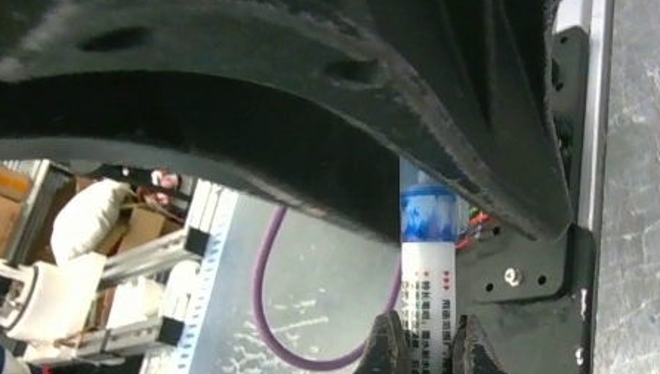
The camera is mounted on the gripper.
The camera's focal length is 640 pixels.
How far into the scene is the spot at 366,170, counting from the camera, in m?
0.155

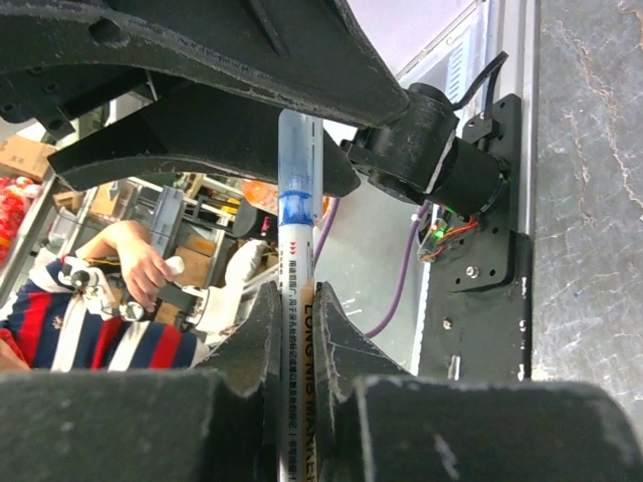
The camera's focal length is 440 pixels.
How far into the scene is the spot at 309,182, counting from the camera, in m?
0.140

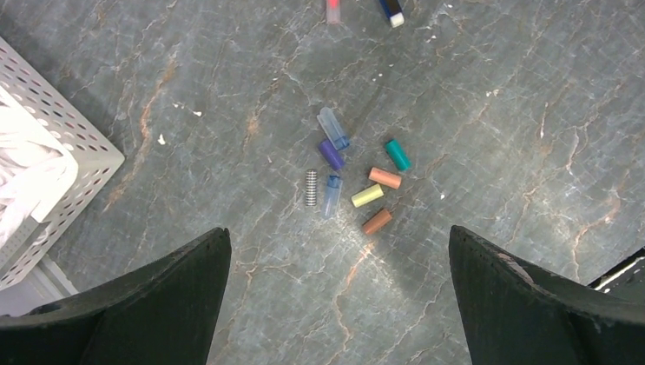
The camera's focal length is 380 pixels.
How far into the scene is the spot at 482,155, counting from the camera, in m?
0.356

